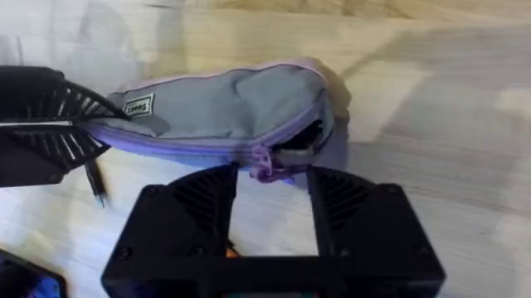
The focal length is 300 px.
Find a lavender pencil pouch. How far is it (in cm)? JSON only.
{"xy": [247, 116], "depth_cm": 22.5}
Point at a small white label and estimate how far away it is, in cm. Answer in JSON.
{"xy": [138, 106], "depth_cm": 26.6}
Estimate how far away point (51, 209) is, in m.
0.425
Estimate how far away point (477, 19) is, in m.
0.218
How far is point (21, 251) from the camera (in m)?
0.471
